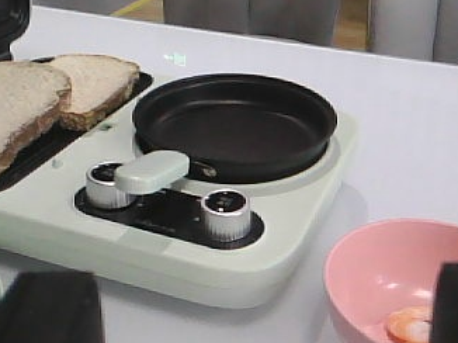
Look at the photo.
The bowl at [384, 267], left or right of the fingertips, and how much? Right: 0.081 metres.
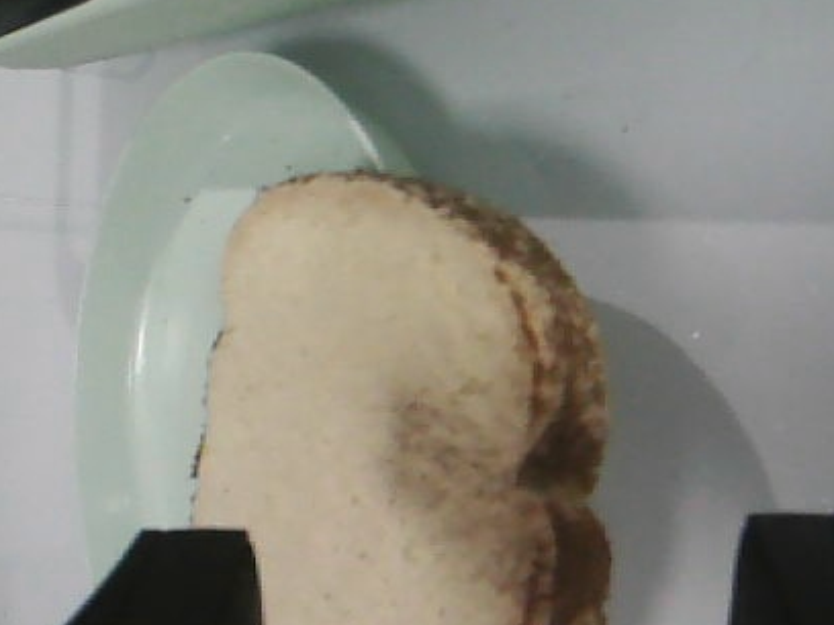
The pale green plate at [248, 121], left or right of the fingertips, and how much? Left: 0.060 metres.
